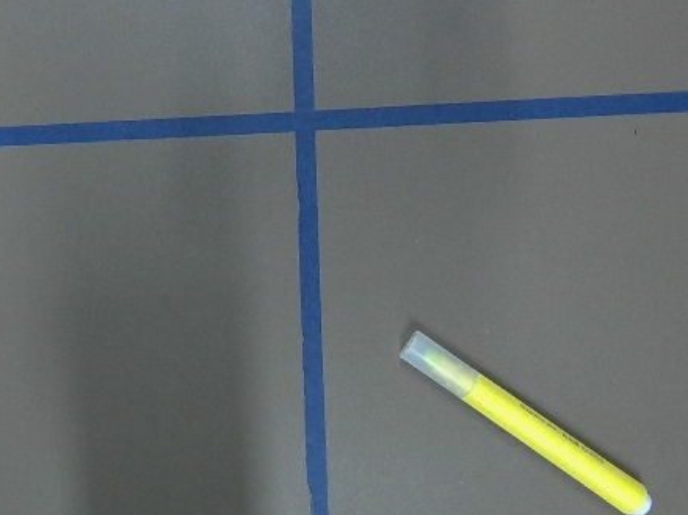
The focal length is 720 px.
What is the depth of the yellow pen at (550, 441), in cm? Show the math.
Physical size ≈ 13.7 cm
Opposite edges: (407, 341), (649, 510)
Size in the image = √((649 − 407)² + (510 − 341)²) = 295 px
Distance from the camera = focal length × physical size ÷ size in the image = 720 × 13.7 ÷ 295 = 33.4 cm
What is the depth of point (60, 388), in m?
0.368
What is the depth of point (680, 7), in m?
0.350
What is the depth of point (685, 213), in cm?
34.8
